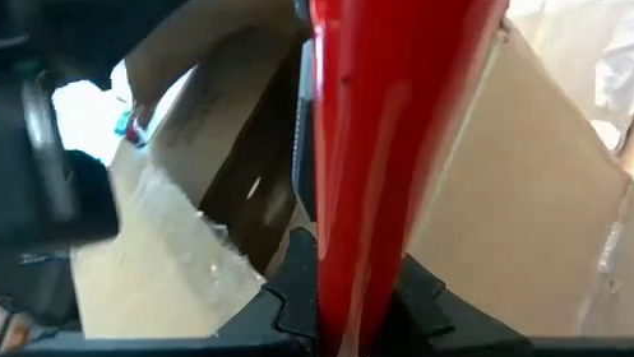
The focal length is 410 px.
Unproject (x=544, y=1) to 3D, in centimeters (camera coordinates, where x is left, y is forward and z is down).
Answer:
(-14.5, 26.8, -11.3)

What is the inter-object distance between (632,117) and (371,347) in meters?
0.199

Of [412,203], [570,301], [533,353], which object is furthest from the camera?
[570,301]

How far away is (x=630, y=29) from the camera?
0.729 ft

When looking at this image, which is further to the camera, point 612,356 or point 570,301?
point 570,301

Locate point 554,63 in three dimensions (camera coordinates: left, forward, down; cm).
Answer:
(-13.9, 24.5, -6.7)

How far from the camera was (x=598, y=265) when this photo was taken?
0.193m

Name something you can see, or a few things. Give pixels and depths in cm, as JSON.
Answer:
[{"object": "smooth red utility knife", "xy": [393, 97], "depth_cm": 4.5}]

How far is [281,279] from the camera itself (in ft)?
0.249

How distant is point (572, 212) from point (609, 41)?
0.114m

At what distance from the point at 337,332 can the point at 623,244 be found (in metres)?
0.180

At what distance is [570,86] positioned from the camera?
9.13 inches

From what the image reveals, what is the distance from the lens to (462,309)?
0.066 metres

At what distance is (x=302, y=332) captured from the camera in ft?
0.193

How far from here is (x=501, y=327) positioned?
0.062 m

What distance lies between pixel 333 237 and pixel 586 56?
239 mm

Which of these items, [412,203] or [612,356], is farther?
[412,203]

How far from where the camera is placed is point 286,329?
0.195ft
